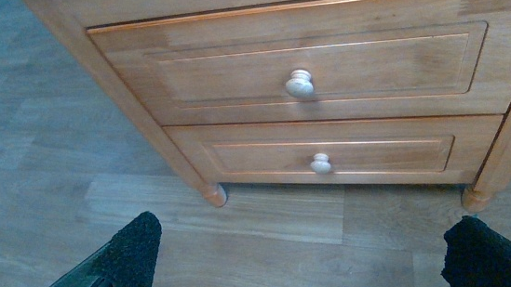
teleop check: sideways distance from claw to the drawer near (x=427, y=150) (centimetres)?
About 17.4 centimetres to the right, I think.
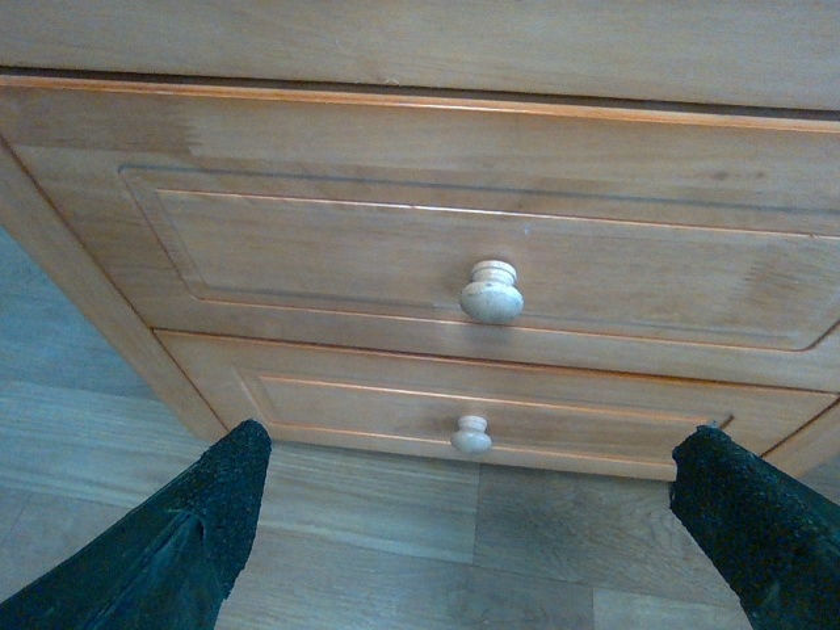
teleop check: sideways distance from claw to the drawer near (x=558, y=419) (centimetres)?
About 7.6 centimetres to the right, I think.
